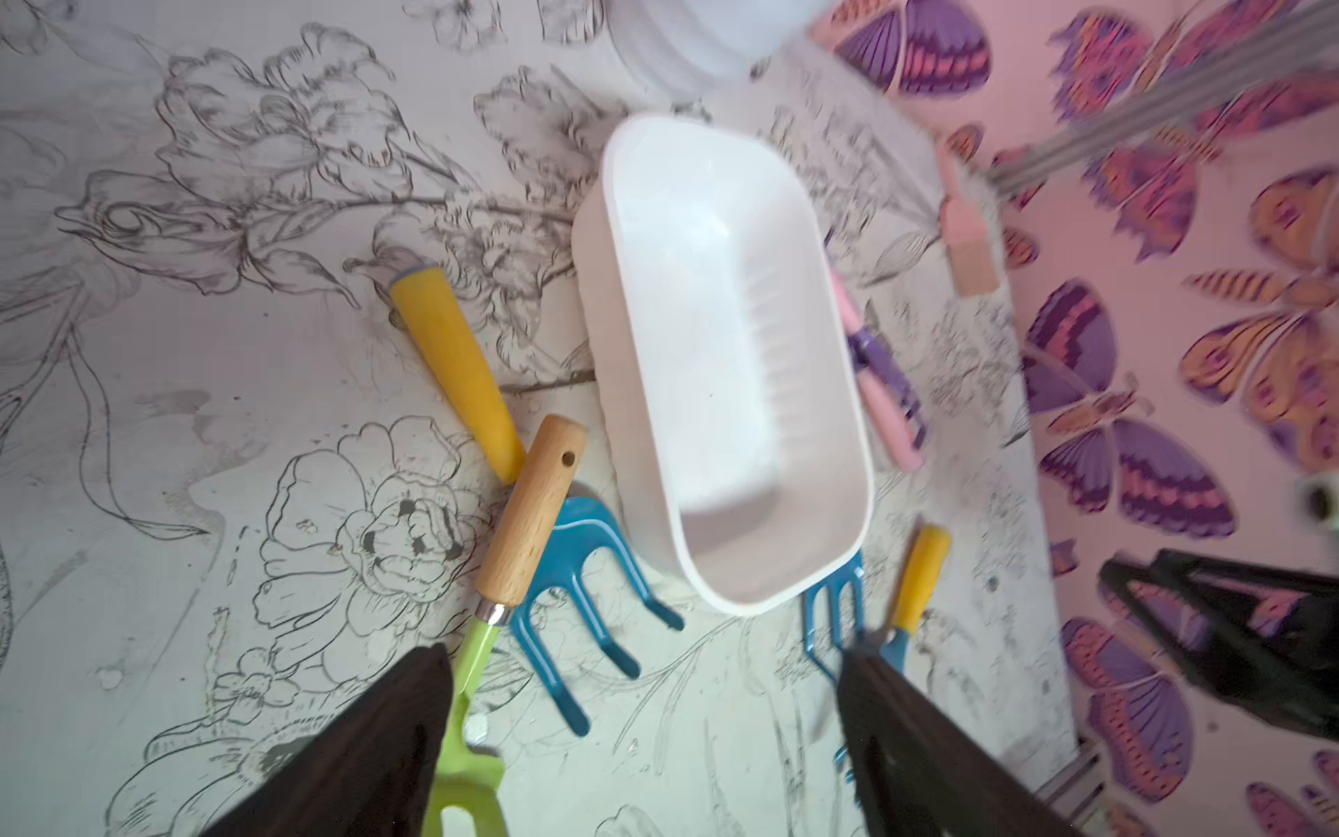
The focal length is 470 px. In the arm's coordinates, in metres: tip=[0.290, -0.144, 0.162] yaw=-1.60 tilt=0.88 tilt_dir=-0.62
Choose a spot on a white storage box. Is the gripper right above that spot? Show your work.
White storage box: at (718, 344)
Where the gripper would land: (475, 599)
Offset right in the picture ≈ 0.158 m
Offset up in the picture ≈ 0.145 m
Picture right, in the arm's axes = (cos(yaw), sin(yaw)) = (cos(-1.60), sin(-1.60)) = (-0.029, -1.000)
Picture up, in the arm's axes = (-sin(yaw), cos(yaw)) = (1.000, -0.029)
Move = offset right × picture right + offset up × picture up = 0.158 × (-0.029, -1.000) + 0.145 × (1.000, -0.029) = (0.140, -0.162) m
New position = tip + move = (0.290, -0.144) + (0.140, -0.162) = (0.430, -0.306) m
Length of the move = √(0.140² + (-0.162)²) = 0.214 m
Lined up (within 0.02 m)? 0.214 ≥ 0.02, so no
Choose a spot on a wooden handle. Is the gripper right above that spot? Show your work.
Wooden handle: at (523, 533)
Where the gripper would land: (475, 599)
Offset right in the picture ≈ 0.014 m
Offset up in the picture ≈ 0.026 m
Picture right, in the arm's axes = (cos(yaw), sin(yaw)) = (cos(-1.60), sin(-1.60)) = (-0.029, -1.000)
Picture up, in the arm's axes = (-sin(yaw), cos(yaw)) = (1.000, -0.029)
Move = offset right × picture right + offset up × picture up = 0.014 × (-0.029, -1.000) + 0.026 × (1.000, -0.029) = (0.026, -0.015) m
New position = tip + move = (0.290, -0.144) + (0.026, -0.015) = (0.316, -0.159) m
Length of the move = √(0.026² + (-0.015)²) = 0.030 m
Lined up (within 0.02 m)? 0.030 ≥ 0.02, so no
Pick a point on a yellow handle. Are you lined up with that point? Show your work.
Yellow handle: at (420, 291)
Where the gripper would land: (475, 599)
Offset right in the picture ≈ -0.034 m
Offset up in the picture ≈ 0.124 m
Picture right, in the arm's axes = (cos(yaw), sin(yaw)) = (cos(-1.60), sin(-1.60)) = (-0.029, -1.000)
Picture up, in the arm's axes = (-sin(yaw), cos(yaw)) = (1.000, -0.029)
Move = offset right × picture right + offset up × picture up = -0.034 × (-0.029, -1.000) + 0.124 × (1.000, -0.029) = (0.125, 0.030) m
New position = tip + move = (0.290, -0.144) + (0.125, 0.030) = (0.415, -0.114) m
Length of the move = √(0.125² + 0.030²) = 0.129 m
Lined up (within 0.02 m)? 0.129 ≥ 0.02, so no
